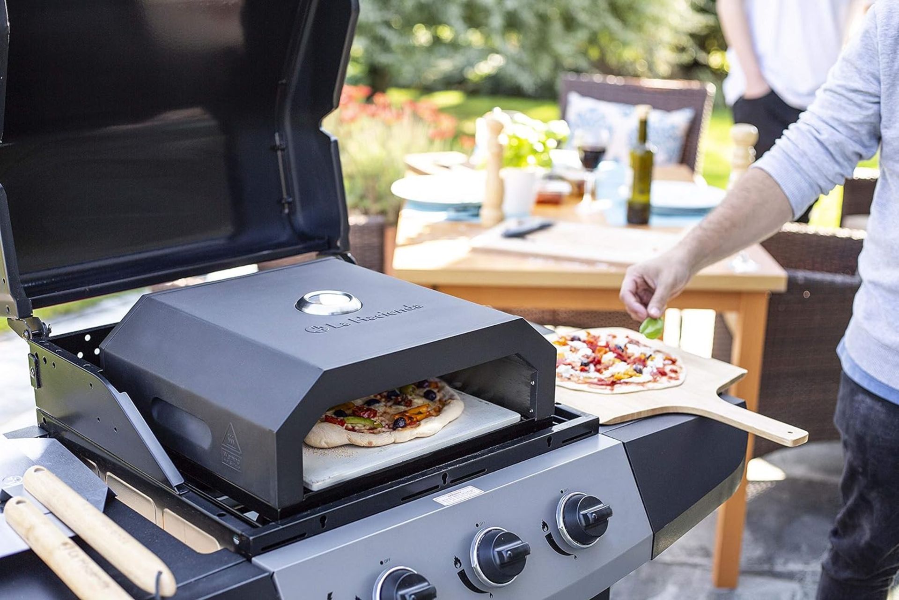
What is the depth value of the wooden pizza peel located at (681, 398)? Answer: about 194.3 cm
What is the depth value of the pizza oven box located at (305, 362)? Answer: about 153.1 cm
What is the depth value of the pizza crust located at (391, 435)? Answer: about 170.6 cm
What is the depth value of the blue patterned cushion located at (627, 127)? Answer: about 459.9 cm
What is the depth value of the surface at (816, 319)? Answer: about 315.4 cm
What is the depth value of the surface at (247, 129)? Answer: about 198.1 cm
